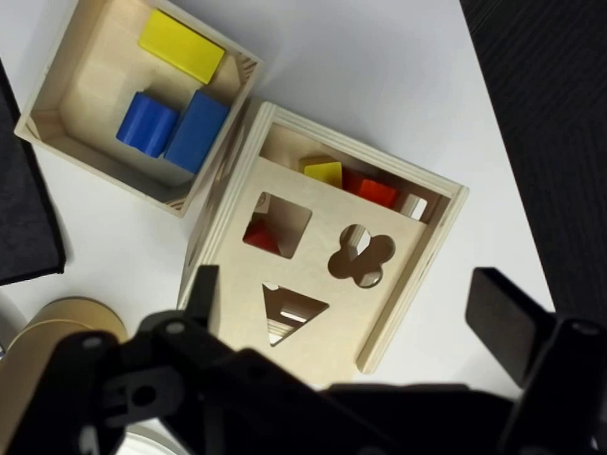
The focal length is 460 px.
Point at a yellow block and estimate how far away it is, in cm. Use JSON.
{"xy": [171, 40], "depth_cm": 35.3}
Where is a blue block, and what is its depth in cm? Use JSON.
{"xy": [148, 124], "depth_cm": 36.1}
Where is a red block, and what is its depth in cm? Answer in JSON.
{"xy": [361, 184], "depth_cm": 35.6}
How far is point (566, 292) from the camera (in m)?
1.438
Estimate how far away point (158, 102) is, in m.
0.361
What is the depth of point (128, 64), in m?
0.380
